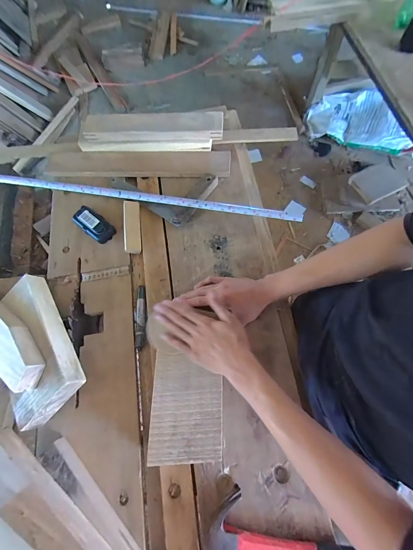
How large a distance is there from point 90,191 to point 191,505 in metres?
0.666

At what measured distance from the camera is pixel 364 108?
161.8 cm

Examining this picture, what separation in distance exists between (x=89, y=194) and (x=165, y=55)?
2136 mm

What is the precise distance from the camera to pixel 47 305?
51.3 centimetres

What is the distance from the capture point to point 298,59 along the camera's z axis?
1.954m

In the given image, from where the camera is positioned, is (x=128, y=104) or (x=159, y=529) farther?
(x=128, y=104)

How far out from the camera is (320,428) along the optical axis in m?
0.319

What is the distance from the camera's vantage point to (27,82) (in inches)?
73.39

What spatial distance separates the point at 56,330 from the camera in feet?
1.578

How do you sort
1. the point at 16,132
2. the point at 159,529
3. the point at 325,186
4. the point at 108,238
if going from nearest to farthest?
the point at 159,529, the point at 108,238, the point at 325,186, the point at 16,132

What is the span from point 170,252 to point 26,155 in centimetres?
47.2

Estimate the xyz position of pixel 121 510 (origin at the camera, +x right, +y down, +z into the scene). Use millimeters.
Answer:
(-140, 386, 416)

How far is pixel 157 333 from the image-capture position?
1.523 feet

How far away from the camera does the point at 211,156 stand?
63.1 centimetres

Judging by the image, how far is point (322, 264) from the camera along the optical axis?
0.437 m

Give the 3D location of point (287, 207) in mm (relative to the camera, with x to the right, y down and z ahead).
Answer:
(477, -402, 1499)

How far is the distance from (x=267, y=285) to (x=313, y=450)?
26.0 centimetres

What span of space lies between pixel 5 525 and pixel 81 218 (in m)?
0.526

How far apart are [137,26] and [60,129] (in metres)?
1.104

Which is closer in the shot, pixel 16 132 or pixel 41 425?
pixel 41 425

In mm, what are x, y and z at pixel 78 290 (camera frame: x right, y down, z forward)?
(-274, 32, 545)

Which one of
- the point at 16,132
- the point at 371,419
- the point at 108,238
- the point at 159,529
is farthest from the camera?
the point at 16,132

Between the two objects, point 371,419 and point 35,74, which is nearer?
point 371,419
